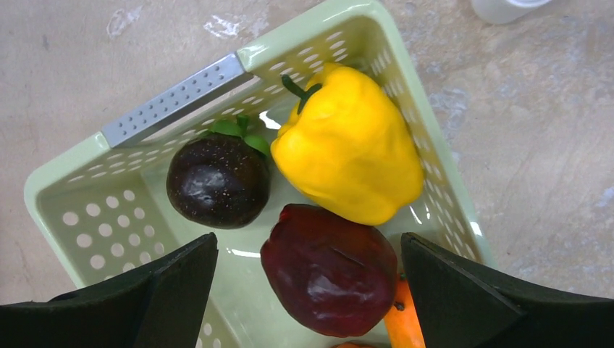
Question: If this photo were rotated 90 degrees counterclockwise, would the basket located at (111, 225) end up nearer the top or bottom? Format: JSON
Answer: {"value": "bottom"}

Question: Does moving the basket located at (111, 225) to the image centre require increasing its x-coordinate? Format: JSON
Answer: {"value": "yes"}

